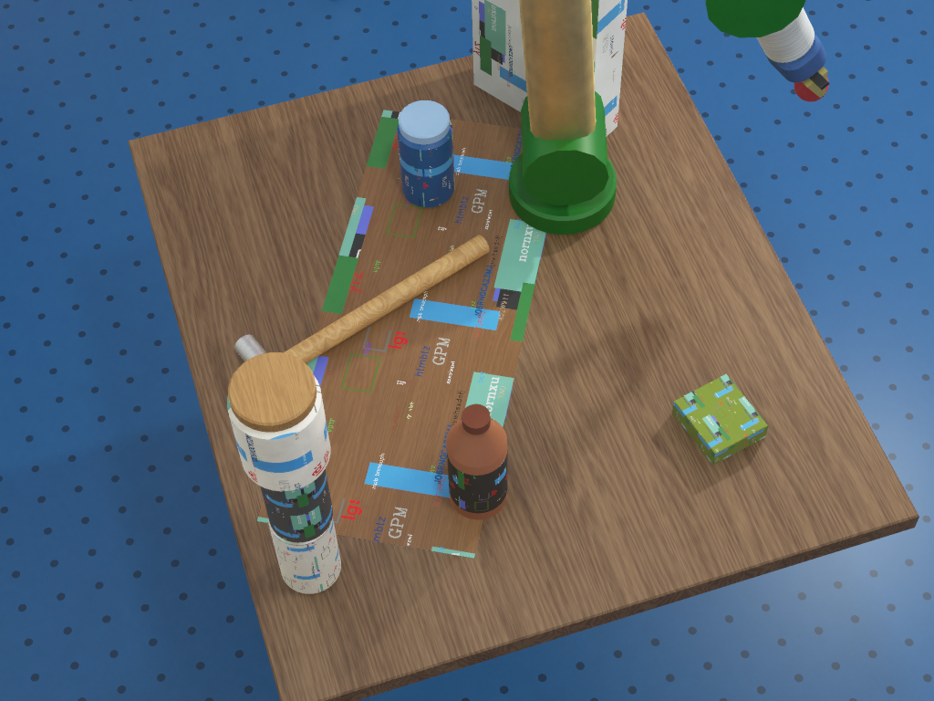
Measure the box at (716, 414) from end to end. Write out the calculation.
True size ≈ 8.7 cm
Endpoints: (697, 389), (742, 448)
Apparent size = √((742 − 697)² + (448 − 389)²) = 74 px
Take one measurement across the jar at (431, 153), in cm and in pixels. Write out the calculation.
True size ≈ 6.5 cm
Endpoints: (399, 155), (452, 152)
Apparent size = √((452 − 399)² + (155 − 152)²) = 53 px
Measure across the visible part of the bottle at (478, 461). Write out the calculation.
True size ≈ 6.2 cm
Endpoints: (448, 461), (506, 461)
Apparent size = 506 − 448 = 58 px
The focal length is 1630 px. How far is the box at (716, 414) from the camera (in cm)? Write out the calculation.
Distance from the camera = focal length × true size / apparent size = 1630 × 8.7 / 74 = 191.6 cm
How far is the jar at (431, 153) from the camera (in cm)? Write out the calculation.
Distance from the camera = focal length × true size / apparent size = 1630 × 6.5 / 53 = 199.9 cm
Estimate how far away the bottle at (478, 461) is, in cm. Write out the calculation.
Distance from the camera = focal length × true size / apparent size = 1630 × 6.2 / 58 = 174.2 cm
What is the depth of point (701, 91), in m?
3.028
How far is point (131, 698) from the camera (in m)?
2.379
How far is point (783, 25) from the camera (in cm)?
171.7
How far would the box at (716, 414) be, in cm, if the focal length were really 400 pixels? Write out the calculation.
Distance from the camera = focal length × true size / apparent size = 400 × 8.7 / 74 = 47.0 cm
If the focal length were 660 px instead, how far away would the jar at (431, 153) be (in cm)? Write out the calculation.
Distance from the camera = focal length × true size / apparent size = 660 × 6.5 / 53 = 80.9 cm
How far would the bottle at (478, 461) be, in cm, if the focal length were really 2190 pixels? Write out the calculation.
Distance from the camera = focal length × true size / apparent size = 2190 × 6.2 / 58 = 234.1 cm
